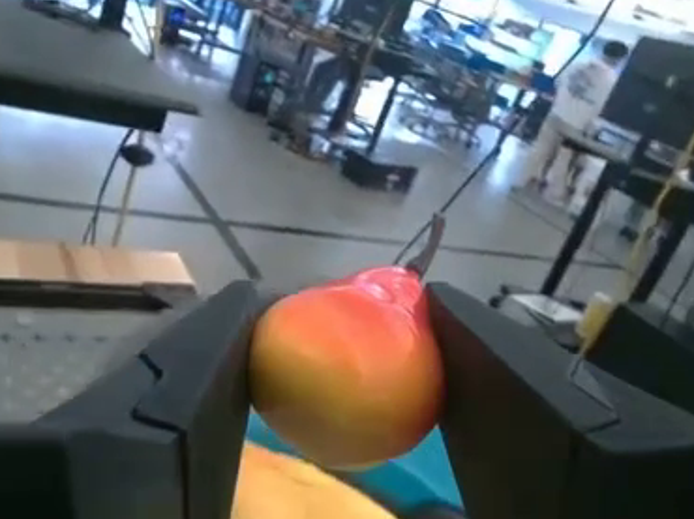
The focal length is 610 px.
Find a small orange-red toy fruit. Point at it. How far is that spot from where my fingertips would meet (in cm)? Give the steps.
Where the fingertips would meet: at (351, 305), depth ≈ 10.9 cm
Small orange-red toy fruit: at (346, 364), depth ≈ 8.6 cm
Ahead = object depth − fingertip depth = 8.6 − 10.9 = -2.3 cm
Right of the fingertips ≈ -0.3 cm
Down from the fingertips ≈ 0.4 cm
Straight-line distance = √(ahead² + right² + down²) = √((-2.3)² + (-0.3)² + 0.4²) = 2.4 cm
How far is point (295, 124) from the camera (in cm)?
464.0
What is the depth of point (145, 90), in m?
0.889
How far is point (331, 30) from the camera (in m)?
4.565
